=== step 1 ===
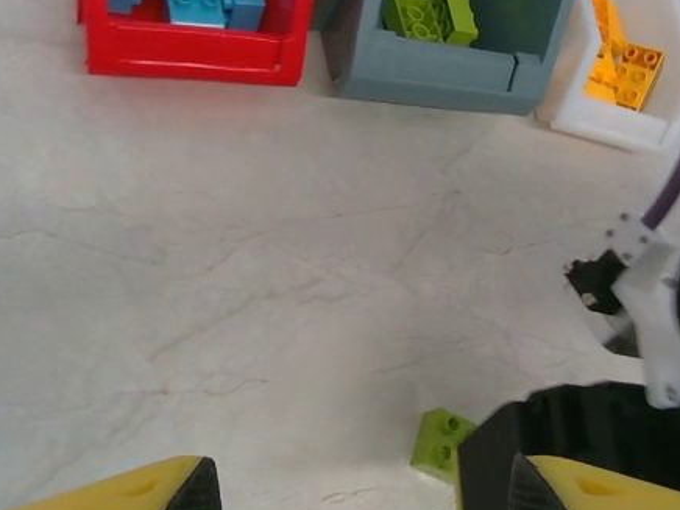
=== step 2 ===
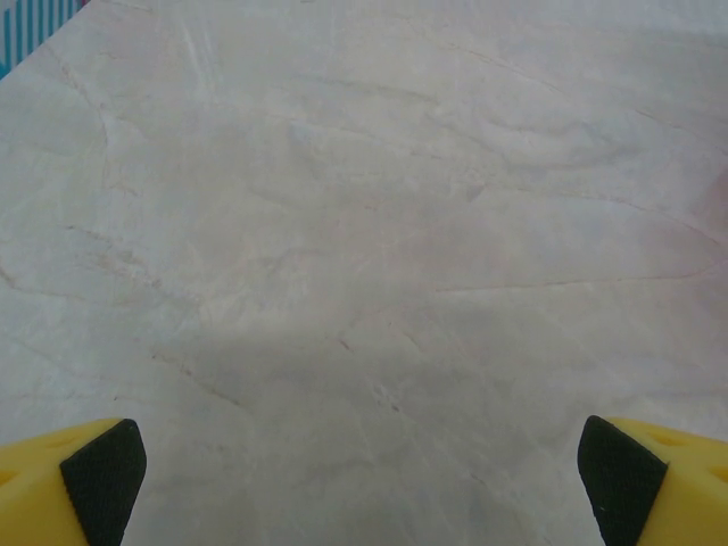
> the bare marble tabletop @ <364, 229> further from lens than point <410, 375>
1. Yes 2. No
1
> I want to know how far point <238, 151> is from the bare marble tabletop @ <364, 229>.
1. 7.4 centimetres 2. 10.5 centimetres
1
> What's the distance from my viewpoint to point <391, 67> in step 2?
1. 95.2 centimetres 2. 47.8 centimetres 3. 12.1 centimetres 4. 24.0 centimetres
4
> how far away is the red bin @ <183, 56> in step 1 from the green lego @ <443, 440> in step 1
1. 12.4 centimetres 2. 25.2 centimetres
2
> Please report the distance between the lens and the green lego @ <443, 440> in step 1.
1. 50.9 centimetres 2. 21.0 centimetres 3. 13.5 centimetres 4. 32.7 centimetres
4
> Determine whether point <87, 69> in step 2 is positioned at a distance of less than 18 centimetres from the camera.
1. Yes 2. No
2
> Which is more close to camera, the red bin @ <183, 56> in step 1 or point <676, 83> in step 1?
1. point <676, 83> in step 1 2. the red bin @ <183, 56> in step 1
2
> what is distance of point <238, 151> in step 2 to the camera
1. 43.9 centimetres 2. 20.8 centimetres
2
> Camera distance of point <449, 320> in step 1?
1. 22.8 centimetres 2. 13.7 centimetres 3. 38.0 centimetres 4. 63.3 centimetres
3
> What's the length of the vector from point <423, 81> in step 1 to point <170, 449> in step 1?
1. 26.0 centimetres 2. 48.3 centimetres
1
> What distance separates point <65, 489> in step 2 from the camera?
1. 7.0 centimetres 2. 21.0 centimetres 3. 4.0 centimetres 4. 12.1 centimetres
1
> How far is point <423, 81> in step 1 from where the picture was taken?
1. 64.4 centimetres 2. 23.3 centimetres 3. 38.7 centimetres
3
